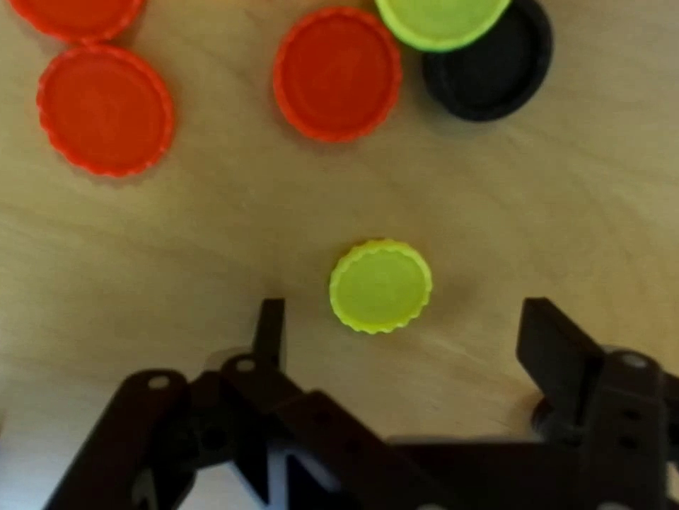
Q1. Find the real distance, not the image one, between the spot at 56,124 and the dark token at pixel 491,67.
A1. 108 mm

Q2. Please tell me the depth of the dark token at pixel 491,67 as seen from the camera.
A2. 131 mm

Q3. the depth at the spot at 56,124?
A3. 124 mm

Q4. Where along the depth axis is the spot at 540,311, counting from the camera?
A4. 152 mm

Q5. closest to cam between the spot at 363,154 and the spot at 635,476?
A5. the spot at 635,476

